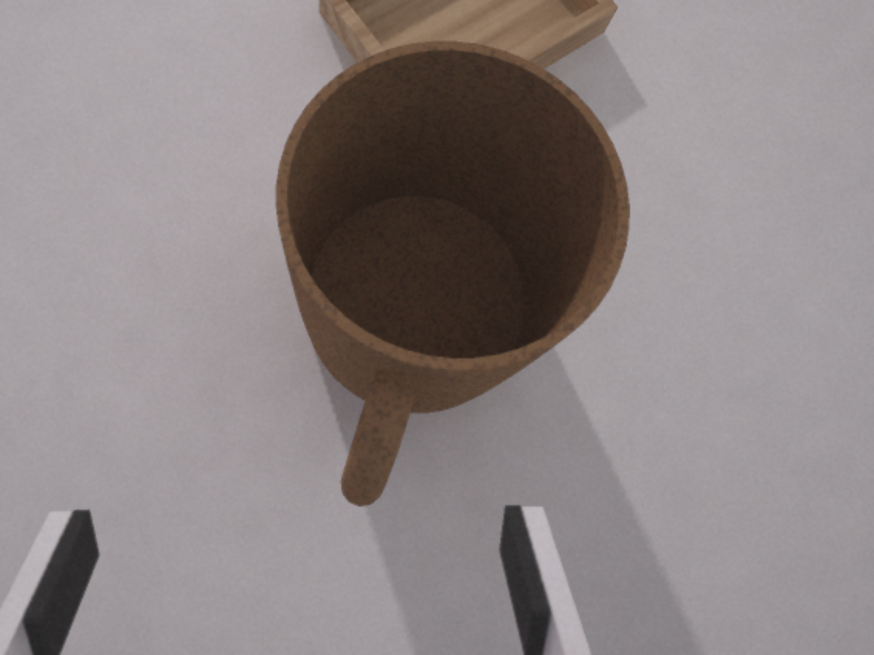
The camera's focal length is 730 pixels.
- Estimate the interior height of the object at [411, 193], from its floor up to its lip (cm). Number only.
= 7.5
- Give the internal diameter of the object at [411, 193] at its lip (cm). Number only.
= 6.9
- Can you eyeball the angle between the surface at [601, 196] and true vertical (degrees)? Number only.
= 0
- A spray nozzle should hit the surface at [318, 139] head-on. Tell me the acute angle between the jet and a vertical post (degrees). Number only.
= 90
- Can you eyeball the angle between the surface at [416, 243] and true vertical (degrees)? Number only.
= 90
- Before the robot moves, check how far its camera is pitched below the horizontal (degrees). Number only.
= 74
